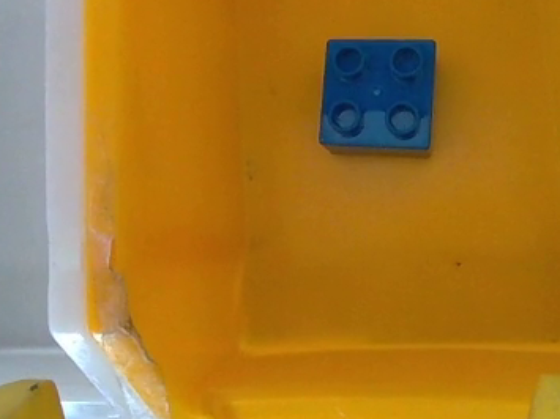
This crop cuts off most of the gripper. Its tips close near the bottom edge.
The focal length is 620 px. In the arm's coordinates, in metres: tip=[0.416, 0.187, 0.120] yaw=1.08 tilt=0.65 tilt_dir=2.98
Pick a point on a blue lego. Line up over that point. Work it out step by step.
Blue lego: pixel (377, 79)
Where the gripper would land: (364, 344)
Error right in the image ≈ 0.006 m
Error up in the image ≈ 0.074 m
Image right, in the arm's axes = (cos(yaw), sin(yaw)) = (cos(1.08), sin(1.08)) = (0.471, 0.882)
Image up, in the arm's axes = (-sin(yaw), cos(yaw)) = (-0.882, 0.471)
Move = error right × image right + error up × image up = 0.006 × (0.471, 0.882) + 0.074 × (-0.882, 0.471) = (-0.062, 0.040) m
Goal = tip + move = (0.416, 0.187) + (-0.062, 0.040) = (0.354, 0.227) m
Length of the move = √((-0.062)² + 0.040²) = 0.074 m
Lined up already (within 0.02 m)? 0.074 ≥ 0.02, so no
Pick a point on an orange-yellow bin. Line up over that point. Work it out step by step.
Orange-yellow bin: pixel (317, 300)
Where the gripper would land: (364, 344)
Error right in the image ≈ -0.017 m
Error up in the image ≈ 0.011 m
Image right, in the arm's axes = (cos(yaw), sin(yaw)) = (cos(1.08), sin(1.08)) = (0.471, 0.882)
Image up, in the arm's axes = (-sin(yaw), cos(yaw)) = (-0.882, 0.471)
Move = error right × image right + error up × image up = -0.017 × (0.471, 0.882) + 0.011 × (-0.882, 0.471) = (-0.018, -0.010) m
Goal = tip + move = (0.416, 0.187) + (-0.018, -0.010) = (0.398, 0.177) m
Length of the move = √((-0.018)² + (-0.010)²) = 0.021 m
Lined up already (within 0.02 m)? 0.021 ≥ 0.02, so no
